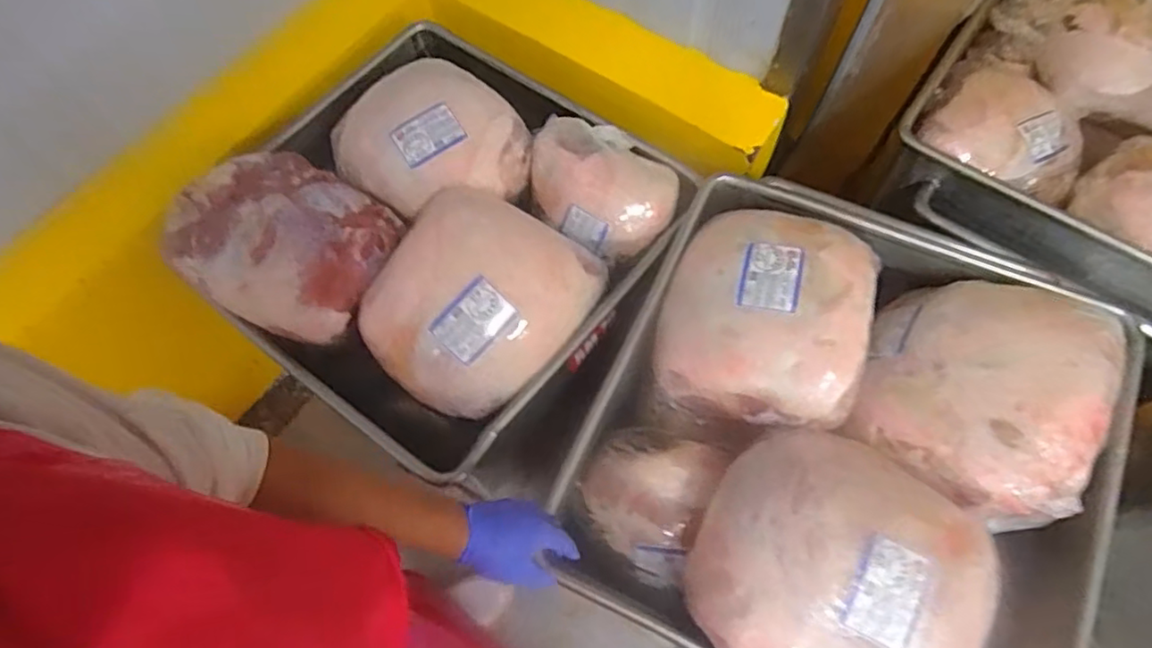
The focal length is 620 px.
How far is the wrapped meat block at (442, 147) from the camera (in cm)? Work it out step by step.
Opposite edges: (330, 138), (531, 138)
Real size ~ 33.1 cm
Size in pixels = 531 - 330 = 201 px
Distance from the camera = focal length * real size / size in pixels = 620 * 33.1 / 201 = 102.1 cm
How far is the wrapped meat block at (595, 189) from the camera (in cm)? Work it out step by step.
Opposite edges: (533, 138), (667, 226)
Real size ~ 26.2 cm
Size in pixels = sqrt((667 - 533)**2 + (226 - 138)**2) = 160 px
Distance from the camera = focal length * real size / size in pixels = 620 * 26.2 / 160 = 101.5 cm
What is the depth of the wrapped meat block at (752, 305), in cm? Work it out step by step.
Opposite edges: (658, 318), (873, 318)
Real size ~ 30.0 cm
Size in pixels = 873 - 658 = 215 px
Distance from the camera = focal length * real size / size in pixels = 620 * 30.0 / 215 = 86.5 cm
